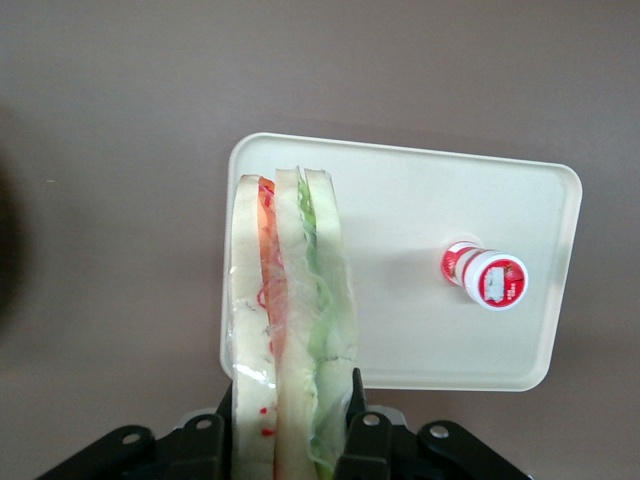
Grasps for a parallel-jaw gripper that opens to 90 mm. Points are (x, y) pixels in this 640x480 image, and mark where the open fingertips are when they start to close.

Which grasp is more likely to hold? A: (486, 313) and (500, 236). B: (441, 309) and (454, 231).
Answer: A

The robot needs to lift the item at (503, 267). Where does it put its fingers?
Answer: [[466, 308], [502, 240]]

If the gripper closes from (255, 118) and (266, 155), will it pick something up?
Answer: Yes

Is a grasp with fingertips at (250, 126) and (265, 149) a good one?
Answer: Yes

